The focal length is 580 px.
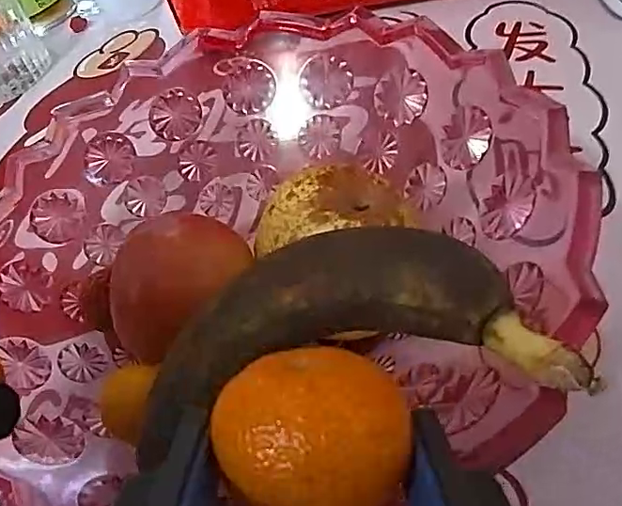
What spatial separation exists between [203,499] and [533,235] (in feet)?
0.497

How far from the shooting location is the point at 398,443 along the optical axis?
0.105 metres

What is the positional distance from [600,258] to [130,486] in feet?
0.746

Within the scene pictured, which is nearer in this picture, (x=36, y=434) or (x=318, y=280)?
(x=318, y=280)

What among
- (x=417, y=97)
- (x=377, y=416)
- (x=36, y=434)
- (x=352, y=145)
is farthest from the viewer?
(x=352, y=145)

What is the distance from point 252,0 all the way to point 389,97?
173mm

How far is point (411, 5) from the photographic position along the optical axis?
397 mm

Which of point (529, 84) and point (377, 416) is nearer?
point (377, 416)

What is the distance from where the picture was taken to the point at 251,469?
10.1cm

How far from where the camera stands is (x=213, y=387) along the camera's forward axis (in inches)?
6.87

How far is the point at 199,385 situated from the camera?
175mm

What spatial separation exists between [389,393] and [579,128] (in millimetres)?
247

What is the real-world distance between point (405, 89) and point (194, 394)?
0.176 meters

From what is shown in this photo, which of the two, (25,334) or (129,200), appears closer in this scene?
(25,334)

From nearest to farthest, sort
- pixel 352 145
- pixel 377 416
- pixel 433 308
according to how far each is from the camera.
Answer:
pixel 377 416
pixel 433 308
pixel 352 145

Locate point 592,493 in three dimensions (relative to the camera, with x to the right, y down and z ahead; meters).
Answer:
(0.106, 0.089, 0.184)

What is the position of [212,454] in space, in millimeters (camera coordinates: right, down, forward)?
(-20, 40, 108)

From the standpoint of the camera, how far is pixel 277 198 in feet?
0.747

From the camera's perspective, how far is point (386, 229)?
0.178 m

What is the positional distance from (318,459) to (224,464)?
0.020 m

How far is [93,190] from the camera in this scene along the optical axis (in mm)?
288

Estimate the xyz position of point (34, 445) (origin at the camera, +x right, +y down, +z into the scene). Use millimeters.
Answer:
(-105, 72, 190)

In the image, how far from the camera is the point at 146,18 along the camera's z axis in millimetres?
487
